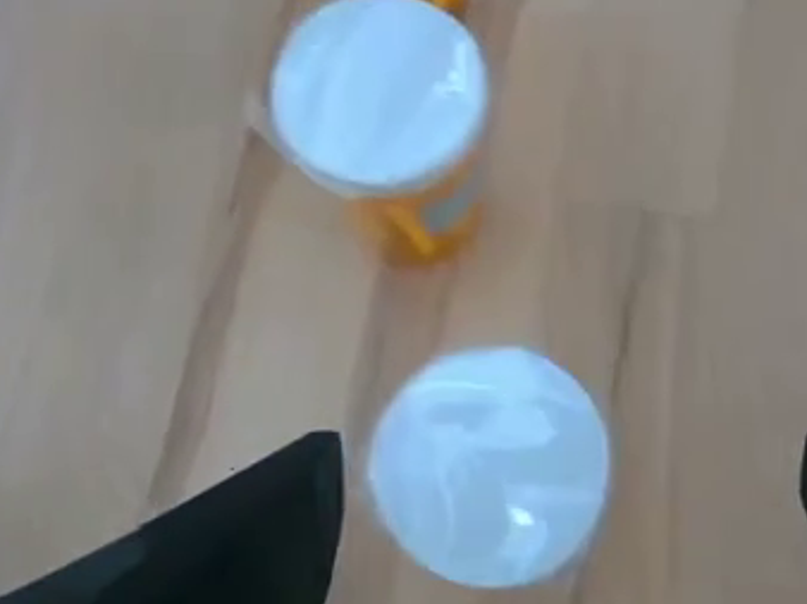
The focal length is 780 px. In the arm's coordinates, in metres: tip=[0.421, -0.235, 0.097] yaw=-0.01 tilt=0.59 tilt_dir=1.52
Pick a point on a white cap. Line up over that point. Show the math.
White cap: at (488, 450)
Going straight down, the gripper lands at: (558, 482)
Gap right in the picture: about -0.013 m
Gap up in the picture: about 0.006 m
Picture right, in the arm's axes = (cos(yaw), sin(yaw)) = (cos(-0.01), sin(-0.01)) = (1.000, -0.010)
Picture up, in the arm's axes = (-sin(yaw), cos(yaw)) = (0.010, 1.000)
Move = gap right * picture right + gap up * picture up = -0.013 * (1.000, -0.010) + 0.006 * (0.010, 1.000) = (-0.013, 0.006) m
Goal = tip + move = (0.421, -0.235) + (-0.013, 0.006) = (0.408, -0.229) m
Distance to move = sqrt((-0.013)^2 + 0.006^2) = 0.014 m
Lined up before moving (within 0.02 m)? 0.014 < 0.02, so yes
